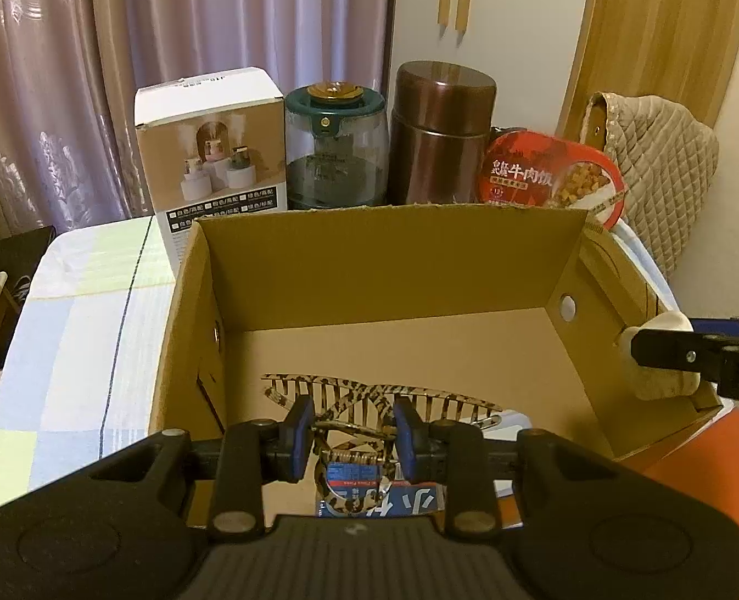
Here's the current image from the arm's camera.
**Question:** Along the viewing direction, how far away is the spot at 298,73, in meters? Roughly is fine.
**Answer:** 1.10

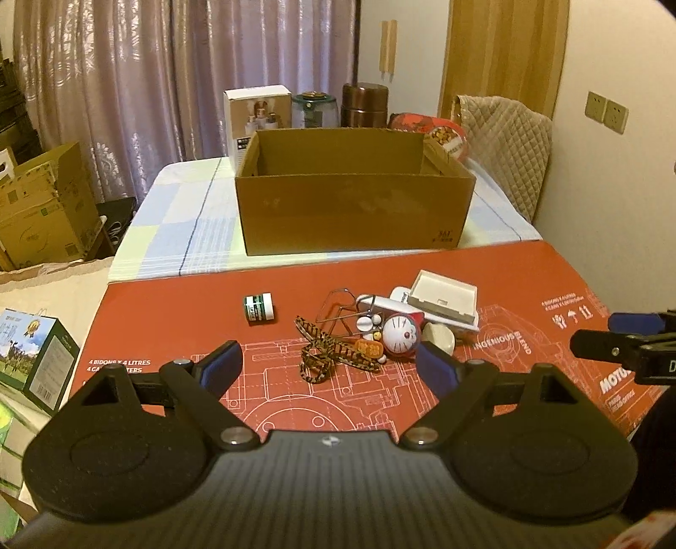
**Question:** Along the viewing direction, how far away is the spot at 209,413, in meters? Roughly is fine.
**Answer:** 0.07

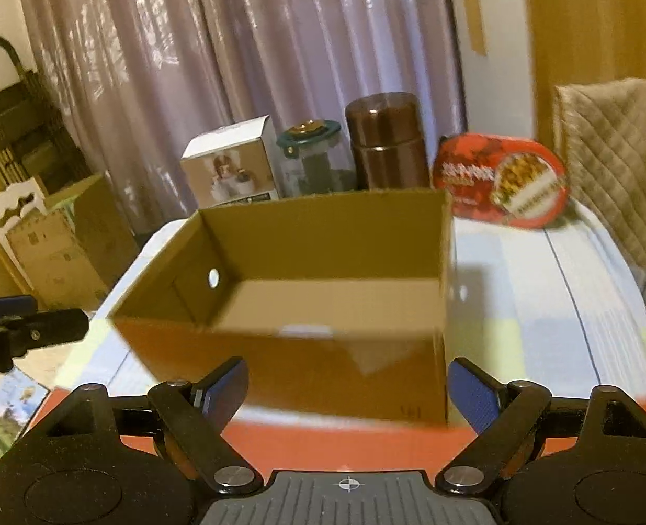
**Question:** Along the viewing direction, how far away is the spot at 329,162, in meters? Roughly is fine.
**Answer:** 0.58

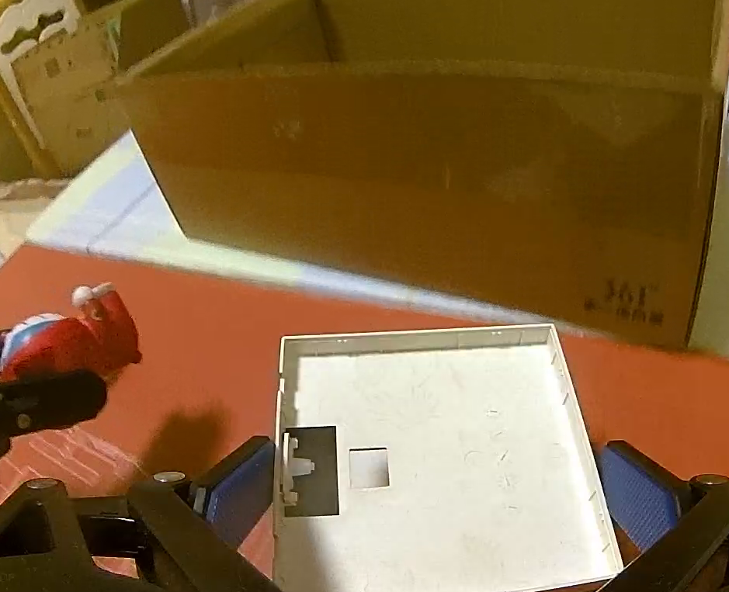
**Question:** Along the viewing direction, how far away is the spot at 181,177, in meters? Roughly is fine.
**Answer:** 0.35

